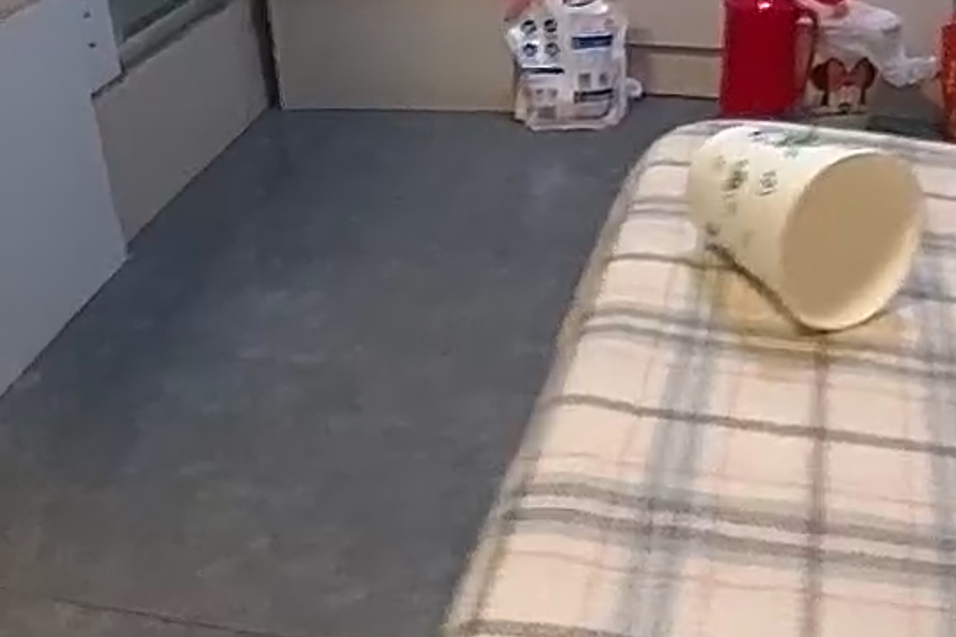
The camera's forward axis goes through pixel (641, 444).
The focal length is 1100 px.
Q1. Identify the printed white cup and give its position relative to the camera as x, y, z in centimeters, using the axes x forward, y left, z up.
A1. (39.1, -7.3, 9.1)

